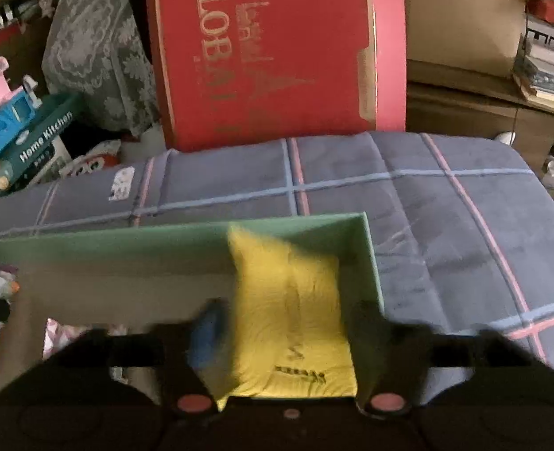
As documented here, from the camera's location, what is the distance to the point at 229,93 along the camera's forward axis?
40.3 centimetres

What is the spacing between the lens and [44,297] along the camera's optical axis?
24.7 cm

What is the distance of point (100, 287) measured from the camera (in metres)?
0.248

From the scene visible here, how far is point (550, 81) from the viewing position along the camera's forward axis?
0.333 meters

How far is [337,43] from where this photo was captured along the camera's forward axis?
345 mm

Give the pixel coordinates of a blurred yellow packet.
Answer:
[290, 301]

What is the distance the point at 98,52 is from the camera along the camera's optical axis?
26.45 inches

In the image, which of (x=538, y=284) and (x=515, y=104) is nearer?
(x=538, y=284)

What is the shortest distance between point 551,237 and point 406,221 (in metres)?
0.155

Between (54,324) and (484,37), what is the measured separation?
631 millimetres

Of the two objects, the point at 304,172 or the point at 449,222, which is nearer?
the point at 449,222

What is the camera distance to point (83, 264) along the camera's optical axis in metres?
0.247

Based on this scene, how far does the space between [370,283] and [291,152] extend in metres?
0.203

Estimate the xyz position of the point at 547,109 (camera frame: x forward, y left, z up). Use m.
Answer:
(0.350, -0.409, 0.178)

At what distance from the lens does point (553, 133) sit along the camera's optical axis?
1.273 feet

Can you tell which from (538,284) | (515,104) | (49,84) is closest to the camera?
(538,284)

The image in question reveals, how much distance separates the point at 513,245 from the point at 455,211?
0.063 metres

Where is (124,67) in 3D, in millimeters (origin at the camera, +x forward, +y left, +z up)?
(684, 380, 387)
